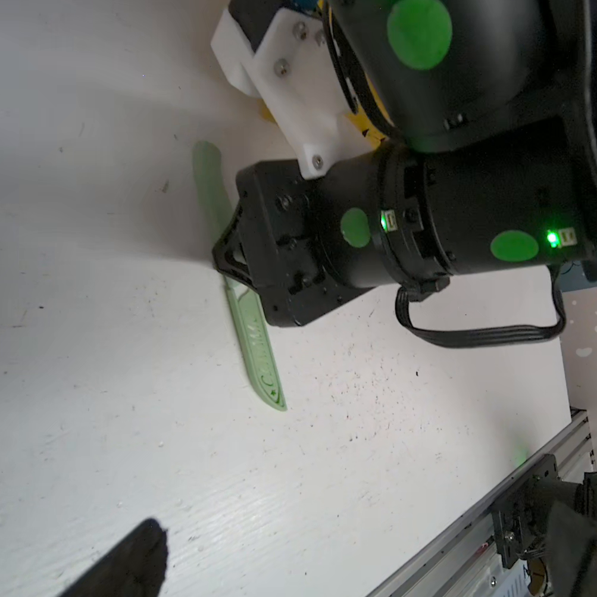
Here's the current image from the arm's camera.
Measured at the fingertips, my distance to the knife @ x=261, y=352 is 19 cm.
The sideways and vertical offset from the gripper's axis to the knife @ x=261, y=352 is 7 cm to the left and 6 cm down.
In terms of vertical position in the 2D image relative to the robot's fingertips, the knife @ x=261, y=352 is further up.
